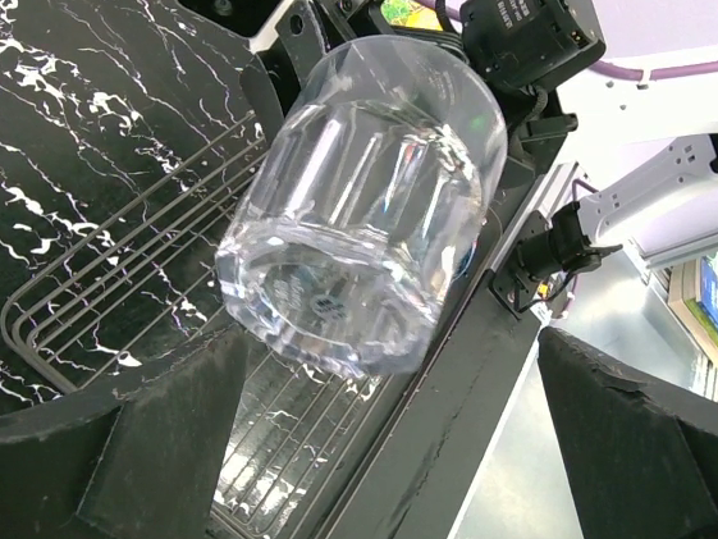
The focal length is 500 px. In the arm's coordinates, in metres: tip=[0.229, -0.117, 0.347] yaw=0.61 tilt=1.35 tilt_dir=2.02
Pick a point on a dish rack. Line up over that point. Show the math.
Dish rack: at (133, 291)
Where the gripper would land: (160, 437)
Error right in the image ≈ -0.045 m
Error up in the image ≈ 0.116 m
Image right, in the arm's axes = (cos(yaw), sin(yaw)) = (cos(0.61), sin(0.61)) = (0.820, 0.573)
Image up, in the arm's axes = (-sin(yaw), cos(yaw)) = (-0.573, 0.820)
Move = error right × image right + error up × image up = -0.045 × (0.820, 0.573) + 0.116 × (-0.573, 0.820) = (-0.103, 0.069) m
New position = tip + move = (0.229, -0.117) + (-0.103, 0.069) = (0.126, -0.048) m
Length of the move = √((-0.103)² + 0.069²) = 0.124 m
Lined up to begin with (within 0.02 m)? 0.124 ≥ 0.02, so no
